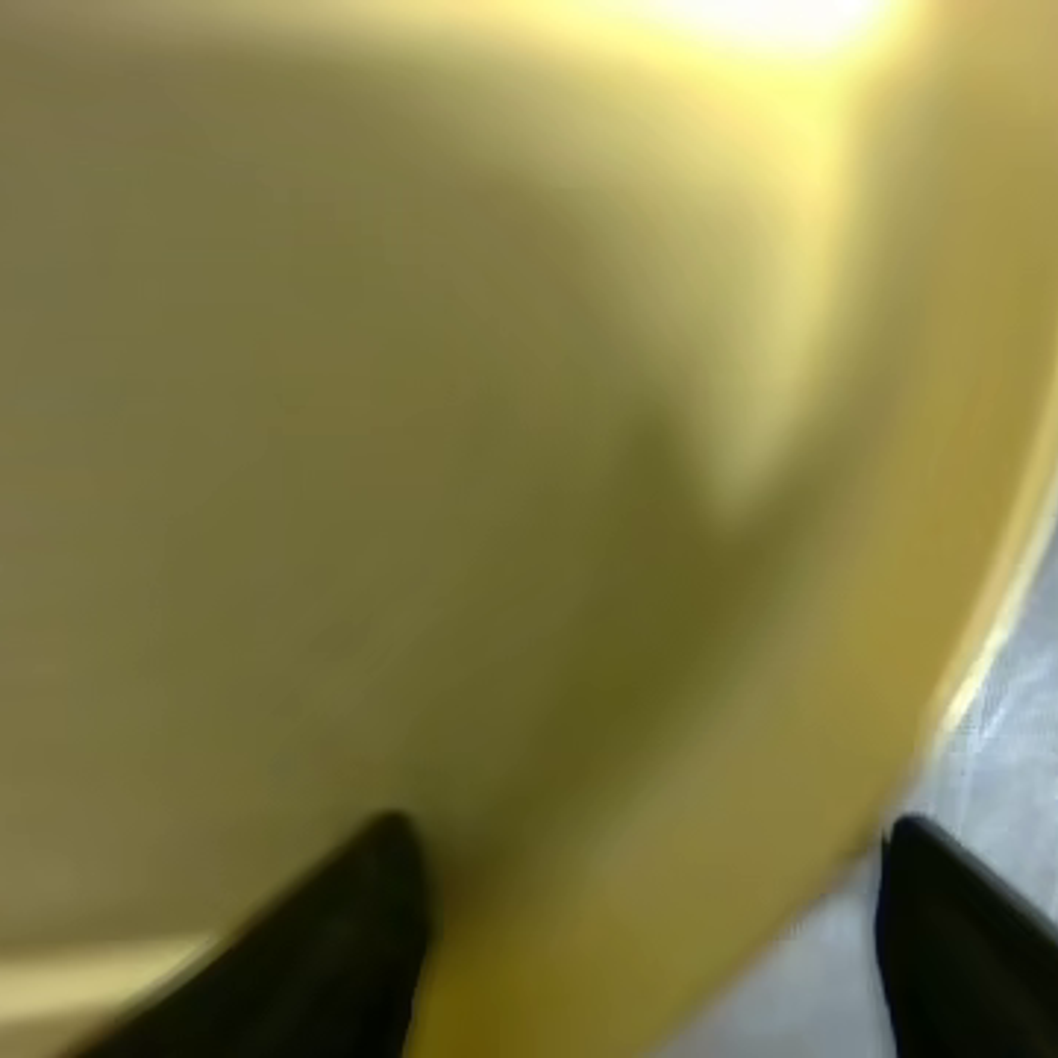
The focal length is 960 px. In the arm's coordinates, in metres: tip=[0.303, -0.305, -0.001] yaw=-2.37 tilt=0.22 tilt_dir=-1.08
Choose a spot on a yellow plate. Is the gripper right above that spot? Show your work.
Yellow plate: at (392, 395)
Spot straight below the gripper: (627, 828)
Gap right in the picture ~ -0.023 m
Gap up in the picture ~ 0.047 m
Picture right, in the arm's axes = (cos(yaw), sin(yaw)) = (cos(-2.37), sin(-2.37)) = (-0.717, -0.697)
Picture up, in the arm's axes = (-sin(yaw), cos(yaw)) = (0.697, -0.717)
Move = gap right * picture right + gap up * picture up = -0.023 * (-0.717, -0.697) + 0.047 * (0.697, -0.717) = (0.049, -0.018) m
Goal = tip + move = (0.303, -0.305) + (0.049, -0.018) = (0.352, -0.323) m
Distance to move = sqrt(0.049**2 + (-0.018)**2) = 0.052 m
Lined up (within 0.02 m)? 0.052 >= 0.02, so no
